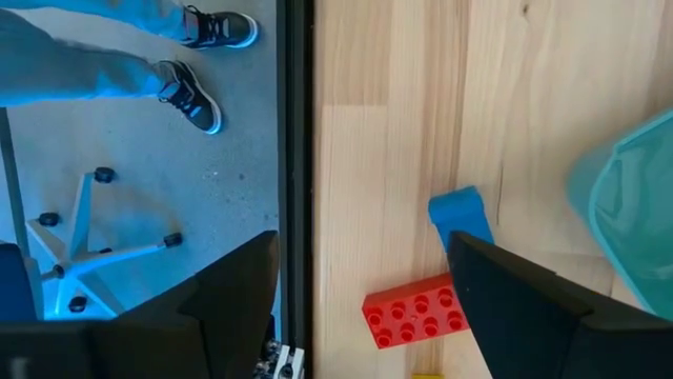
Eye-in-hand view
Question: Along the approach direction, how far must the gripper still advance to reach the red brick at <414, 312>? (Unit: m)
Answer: Roughly 0.081 m.

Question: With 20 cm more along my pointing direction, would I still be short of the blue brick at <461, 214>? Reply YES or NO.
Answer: NO

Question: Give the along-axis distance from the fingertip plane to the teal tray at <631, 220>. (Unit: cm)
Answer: About 7.8 cm, forward only.

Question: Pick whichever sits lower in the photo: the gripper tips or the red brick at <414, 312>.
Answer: The red brick at <414, 312> is lower in the photo.

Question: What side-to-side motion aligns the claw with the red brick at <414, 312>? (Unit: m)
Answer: 0.041 m right, roughly.

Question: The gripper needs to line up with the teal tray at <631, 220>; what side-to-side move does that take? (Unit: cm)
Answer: 15.8 cm right or so.

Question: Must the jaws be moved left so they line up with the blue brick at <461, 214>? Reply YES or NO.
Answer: NO

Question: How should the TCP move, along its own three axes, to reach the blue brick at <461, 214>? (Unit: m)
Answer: It's 0.064 m right, 0.029 m down and 0.087 m forward in the gripper's frame.

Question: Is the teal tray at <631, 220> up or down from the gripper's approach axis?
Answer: To aim directly at the teal tray at <631, 220>, the end effector must shift, in its own frame, down.

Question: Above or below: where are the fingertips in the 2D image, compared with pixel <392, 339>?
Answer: In the 2D image, the fingertips are above pixel <392, 339>.

